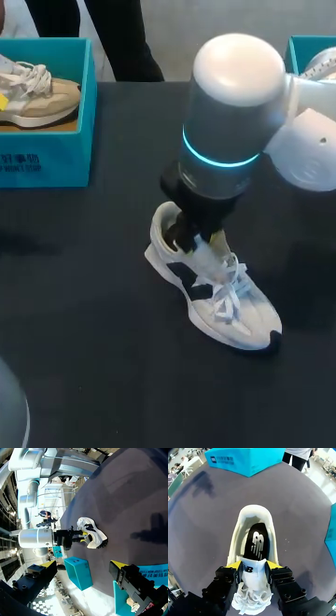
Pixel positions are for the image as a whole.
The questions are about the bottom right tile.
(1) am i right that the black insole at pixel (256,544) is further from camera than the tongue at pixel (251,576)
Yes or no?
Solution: yes
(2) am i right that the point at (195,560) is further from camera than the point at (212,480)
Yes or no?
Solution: no
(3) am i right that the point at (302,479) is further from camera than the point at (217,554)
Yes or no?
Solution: yes
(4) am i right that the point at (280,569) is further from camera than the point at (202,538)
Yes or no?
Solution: no
